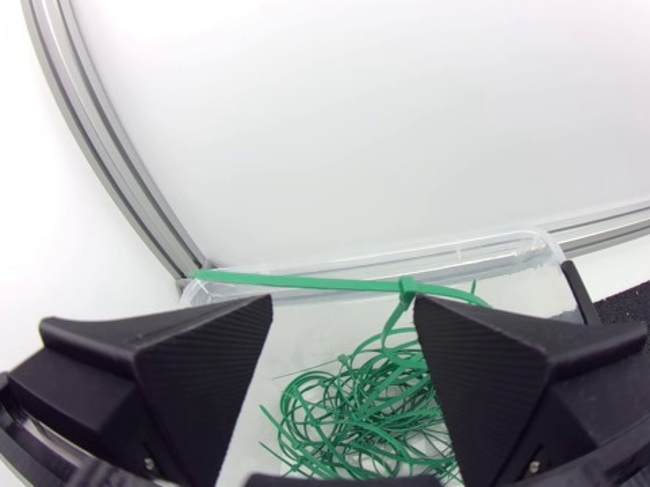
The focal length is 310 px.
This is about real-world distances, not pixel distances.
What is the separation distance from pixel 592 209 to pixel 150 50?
0.58m

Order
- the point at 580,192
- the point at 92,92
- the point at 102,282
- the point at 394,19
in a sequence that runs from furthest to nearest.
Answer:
the point at 580,192, the point at 102,282, the point at 92,92, the point at 394,19

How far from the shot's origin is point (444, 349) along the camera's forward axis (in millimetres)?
82

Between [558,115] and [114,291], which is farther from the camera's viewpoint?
[114,291]

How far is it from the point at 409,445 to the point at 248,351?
0.25 m

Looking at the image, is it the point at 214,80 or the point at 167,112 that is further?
the point at 167,112

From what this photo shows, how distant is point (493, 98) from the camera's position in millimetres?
235

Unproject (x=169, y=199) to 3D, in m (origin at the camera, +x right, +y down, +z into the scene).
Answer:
(-0.195, -0.052, 0.348)

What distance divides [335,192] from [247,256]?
0.533 ft

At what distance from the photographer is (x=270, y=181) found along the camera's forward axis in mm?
325

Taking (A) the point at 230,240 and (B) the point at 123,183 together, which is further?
(A) the point at 230,240

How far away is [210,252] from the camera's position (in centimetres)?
41.2

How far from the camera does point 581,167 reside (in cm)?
27.2

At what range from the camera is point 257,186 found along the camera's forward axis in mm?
330

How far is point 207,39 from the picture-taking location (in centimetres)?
21.3

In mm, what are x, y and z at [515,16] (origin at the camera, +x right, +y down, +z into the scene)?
(164, -195, 173)

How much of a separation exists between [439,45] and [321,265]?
0.29 meters

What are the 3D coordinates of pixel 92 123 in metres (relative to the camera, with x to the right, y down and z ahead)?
(-0.241, -0.116, 0.230)

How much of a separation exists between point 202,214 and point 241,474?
0.32 metres

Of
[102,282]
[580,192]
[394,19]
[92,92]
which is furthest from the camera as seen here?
[580,192]

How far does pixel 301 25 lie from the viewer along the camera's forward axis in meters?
0.20

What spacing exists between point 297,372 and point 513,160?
34.6 centimetres

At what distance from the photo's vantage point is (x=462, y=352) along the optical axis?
0.07m
